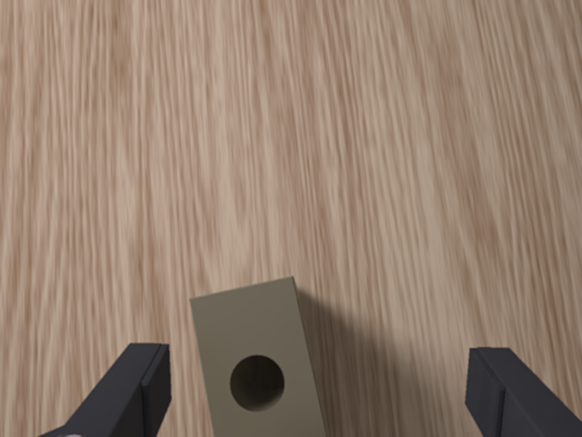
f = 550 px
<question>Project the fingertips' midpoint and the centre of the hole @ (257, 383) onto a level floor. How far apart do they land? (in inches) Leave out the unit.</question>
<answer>0.8</answer>
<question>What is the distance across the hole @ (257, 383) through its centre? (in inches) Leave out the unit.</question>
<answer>0.7</answer>
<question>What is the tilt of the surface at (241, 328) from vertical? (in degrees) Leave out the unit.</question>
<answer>90</answer>
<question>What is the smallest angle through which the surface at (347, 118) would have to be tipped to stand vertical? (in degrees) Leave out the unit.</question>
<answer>90</answer>
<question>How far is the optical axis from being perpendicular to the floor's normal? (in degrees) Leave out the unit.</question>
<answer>79</answer>
